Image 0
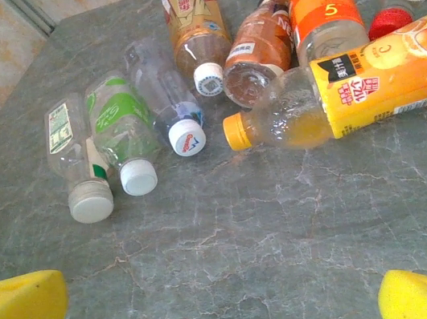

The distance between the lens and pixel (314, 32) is twenty-five centimetres.
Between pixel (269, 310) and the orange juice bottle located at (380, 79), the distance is seventeen centimetres.
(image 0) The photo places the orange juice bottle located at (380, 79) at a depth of twenty-one centimetres.
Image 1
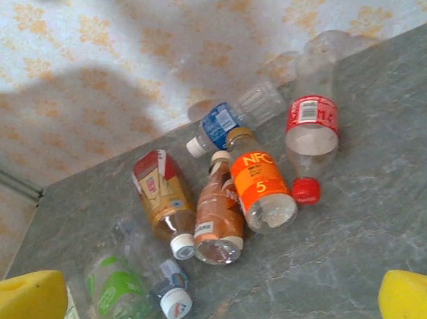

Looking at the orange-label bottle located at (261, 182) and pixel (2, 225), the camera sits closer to the orange-label bottle located at (261, 182).
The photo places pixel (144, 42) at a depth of forty-nine centimetres.
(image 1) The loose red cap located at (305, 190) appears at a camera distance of thirty-three centimetres.
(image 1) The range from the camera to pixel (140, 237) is forty-two centimetres.
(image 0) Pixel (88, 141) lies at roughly thirty-three centimetres from the camera.
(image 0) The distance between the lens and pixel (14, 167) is forty-eight centimetres.
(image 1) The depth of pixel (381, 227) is thirty-one centimetres.
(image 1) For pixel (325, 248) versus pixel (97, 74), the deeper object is pixel (97, 74).
